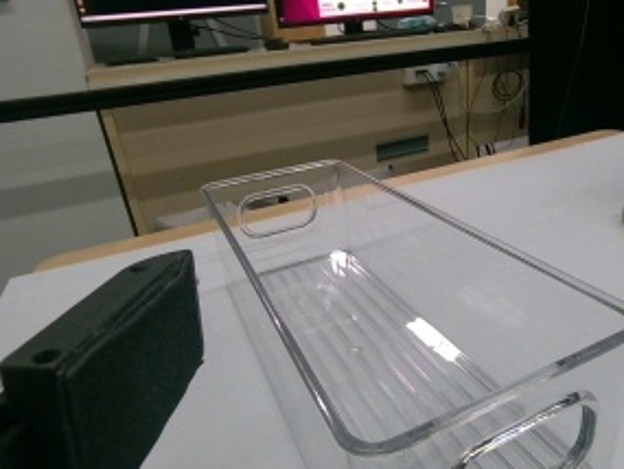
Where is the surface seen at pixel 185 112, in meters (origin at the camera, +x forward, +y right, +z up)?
(1.414, -0.358, 0.349)

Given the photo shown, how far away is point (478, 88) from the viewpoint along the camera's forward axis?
5.559ft

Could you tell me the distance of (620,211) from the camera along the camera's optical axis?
0.373 m

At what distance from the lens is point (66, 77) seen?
49.32 inches

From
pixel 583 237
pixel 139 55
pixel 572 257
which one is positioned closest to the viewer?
pixel 572 257

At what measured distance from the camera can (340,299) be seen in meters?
0.305

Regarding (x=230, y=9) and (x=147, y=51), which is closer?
(x=230, y=9)

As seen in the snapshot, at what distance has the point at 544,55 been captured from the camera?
1.418 meters

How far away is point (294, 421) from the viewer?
19.7 centimetres

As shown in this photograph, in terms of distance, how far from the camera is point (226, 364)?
0.859 feet

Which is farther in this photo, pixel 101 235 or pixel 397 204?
pixel 101 235

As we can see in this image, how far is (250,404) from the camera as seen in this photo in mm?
230

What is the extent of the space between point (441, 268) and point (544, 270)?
0.074m

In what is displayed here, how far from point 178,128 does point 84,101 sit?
1.337ft

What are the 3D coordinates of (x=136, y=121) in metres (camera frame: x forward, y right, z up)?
(1.382, -0.479, 0.313)

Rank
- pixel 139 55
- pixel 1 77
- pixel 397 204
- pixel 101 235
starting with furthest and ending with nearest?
pixel 139 55 > pixel 101 235 > pixel 1 77 > pixel 397 204

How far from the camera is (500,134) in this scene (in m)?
1.794

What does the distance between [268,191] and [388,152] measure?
139.8cm

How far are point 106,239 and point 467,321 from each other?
1366 millimetres

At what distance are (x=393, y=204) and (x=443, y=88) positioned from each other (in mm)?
1527

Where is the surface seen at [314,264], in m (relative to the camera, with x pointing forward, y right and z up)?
(0.355, 0.003, -0.022)

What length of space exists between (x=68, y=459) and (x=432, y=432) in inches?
3.03

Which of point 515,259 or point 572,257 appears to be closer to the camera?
point 515,259
